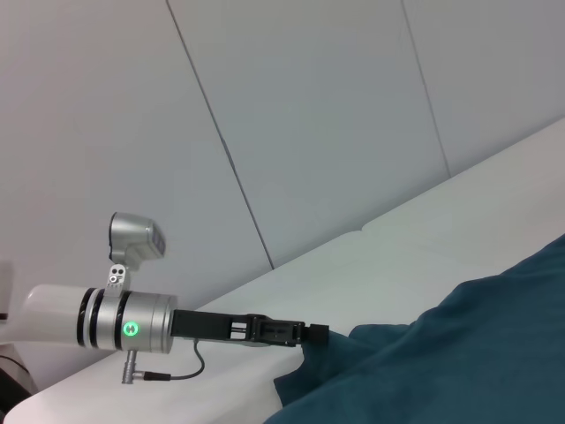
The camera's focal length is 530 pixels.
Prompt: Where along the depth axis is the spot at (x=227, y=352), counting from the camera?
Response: 26.4 in

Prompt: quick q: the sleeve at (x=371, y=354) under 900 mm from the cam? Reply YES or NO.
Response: YES

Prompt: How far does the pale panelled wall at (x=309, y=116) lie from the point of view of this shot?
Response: 35.0 in

